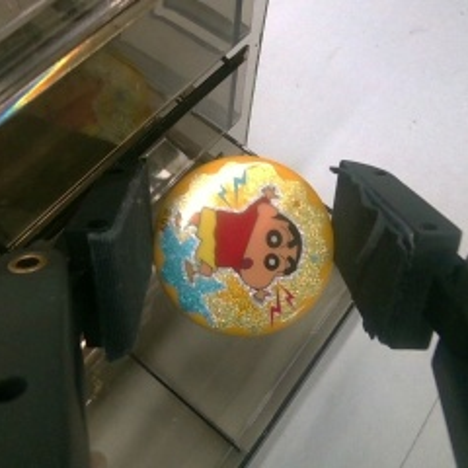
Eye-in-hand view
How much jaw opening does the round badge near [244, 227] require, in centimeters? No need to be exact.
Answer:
Maybe 4 cm.
